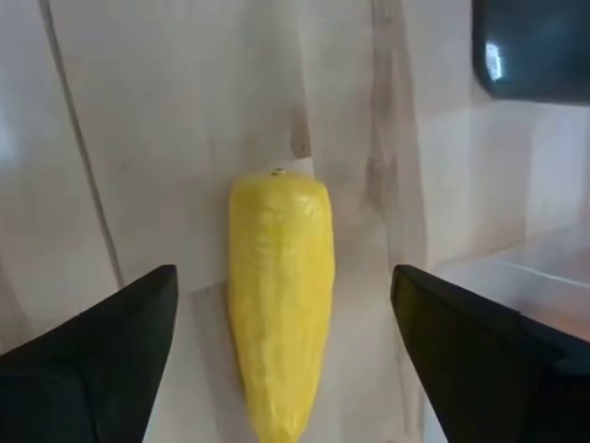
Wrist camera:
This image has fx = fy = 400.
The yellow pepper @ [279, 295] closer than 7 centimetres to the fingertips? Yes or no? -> yes
